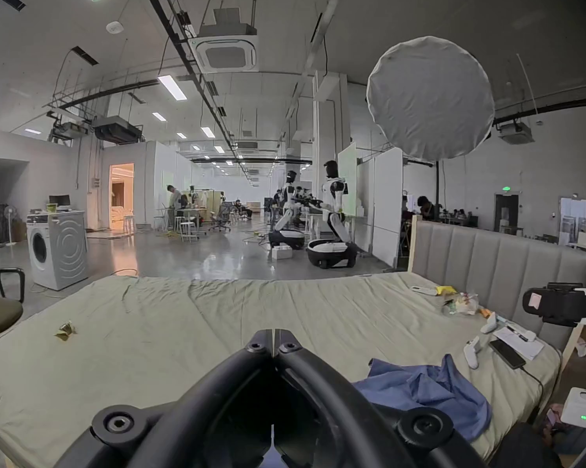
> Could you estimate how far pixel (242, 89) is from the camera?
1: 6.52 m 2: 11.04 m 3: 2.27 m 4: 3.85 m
1: 6.52 m
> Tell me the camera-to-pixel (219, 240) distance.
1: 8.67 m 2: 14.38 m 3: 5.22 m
3: 5.22 m
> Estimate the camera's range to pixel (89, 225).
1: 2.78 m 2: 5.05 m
2: 5.05 m
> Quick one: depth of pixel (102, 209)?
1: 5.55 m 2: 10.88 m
1: 5.55 m
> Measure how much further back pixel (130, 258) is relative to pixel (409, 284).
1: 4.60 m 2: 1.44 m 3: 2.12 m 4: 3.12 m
3: 2.12 m
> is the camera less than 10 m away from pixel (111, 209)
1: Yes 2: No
1: Yes
